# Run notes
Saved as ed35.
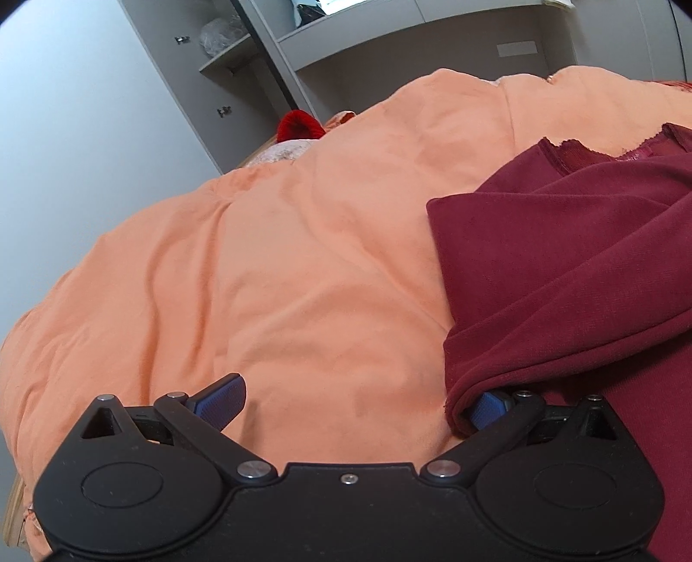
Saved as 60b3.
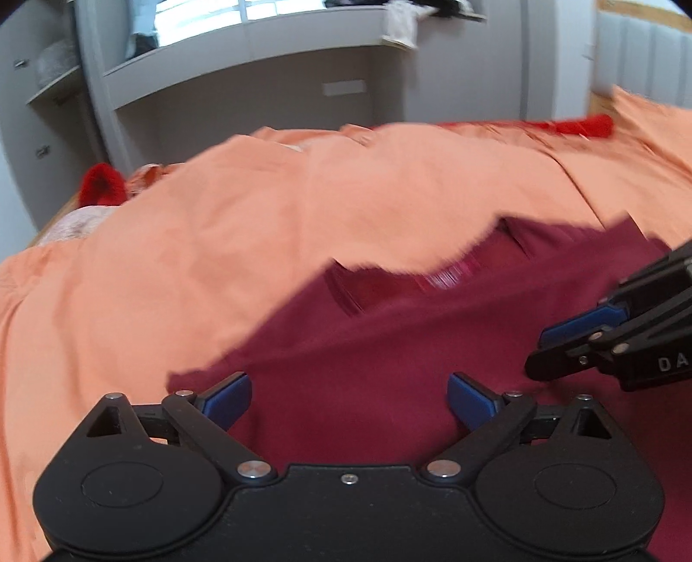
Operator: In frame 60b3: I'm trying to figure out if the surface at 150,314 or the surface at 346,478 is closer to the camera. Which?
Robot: surface at 346,478
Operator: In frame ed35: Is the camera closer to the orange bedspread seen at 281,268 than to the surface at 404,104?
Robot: Yes
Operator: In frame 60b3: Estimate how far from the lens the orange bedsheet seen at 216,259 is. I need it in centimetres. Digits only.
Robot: 27.1
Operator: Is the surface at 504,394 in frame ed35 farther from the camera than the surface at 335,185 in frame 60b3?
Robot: No
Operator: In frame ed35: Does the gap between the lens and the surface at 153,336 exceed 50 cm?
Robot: No
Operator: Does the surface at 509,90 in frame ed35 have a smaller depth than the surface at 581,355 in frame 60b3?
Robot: No
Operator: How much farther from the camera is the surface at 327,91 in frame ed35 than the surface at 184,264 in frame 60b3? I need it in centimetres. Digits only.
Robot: 133.3
